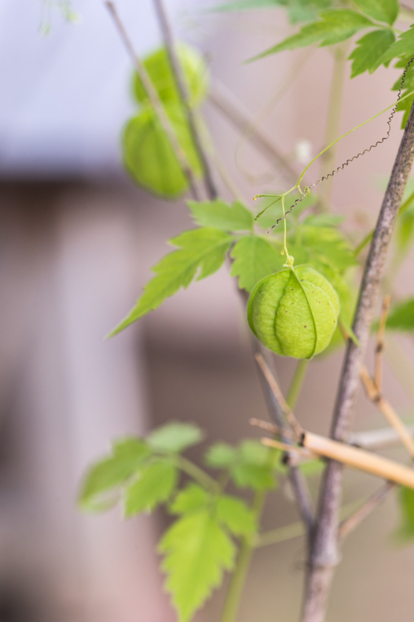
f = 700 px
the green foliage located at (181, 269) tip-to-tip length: 48 mm.
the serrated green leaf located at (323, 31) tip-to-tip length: 37 mm.
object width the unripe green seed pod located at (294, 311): 25 mm.
